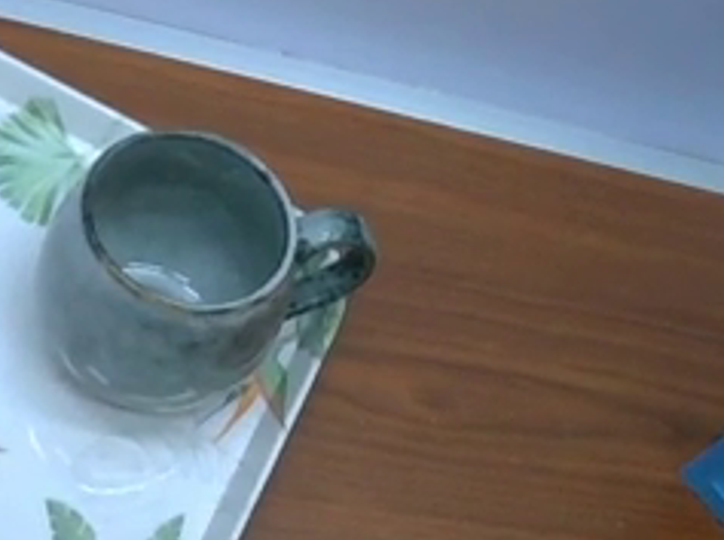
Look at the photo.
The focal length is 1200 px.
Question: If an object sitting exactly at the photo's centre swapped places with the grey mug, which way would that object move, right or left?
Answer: left

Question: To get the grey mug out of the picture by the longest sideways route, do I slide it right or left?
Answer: right

